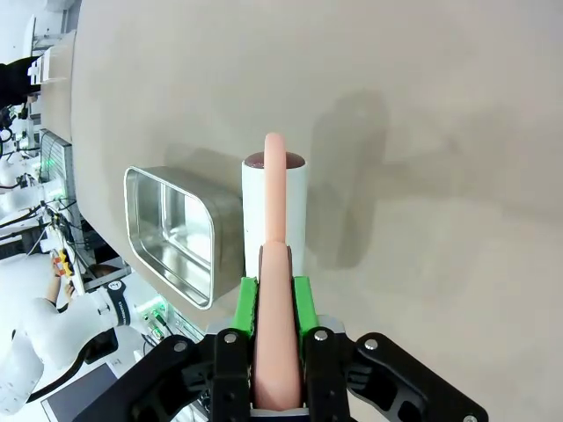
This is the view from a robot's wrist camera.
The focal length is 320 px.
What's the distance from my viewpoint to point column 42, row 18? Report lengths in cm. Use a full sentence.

Measured from the camera, point column 42, row 18 is 292 centimeters away.

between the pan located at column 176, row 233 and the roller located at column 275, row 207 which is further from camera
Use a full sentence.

Between the pan located at column 176, row 233 and the roller located at column 275, row 207, the object deeper in the scene is the pan.

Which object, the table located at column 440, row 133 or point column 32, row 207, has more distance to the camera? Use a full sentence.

Measured from the camera, the farther of the table located at column 440, row 133 and point column 32, row 207 is point column 32, row 207.

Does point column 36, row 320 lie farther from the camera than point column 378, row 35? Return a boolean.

true

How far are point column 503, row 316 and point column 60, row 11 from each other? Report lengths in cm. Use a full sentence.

The straight-line distance between point column 503, row 316 and point column 60, row 11 is 545 centimeters.

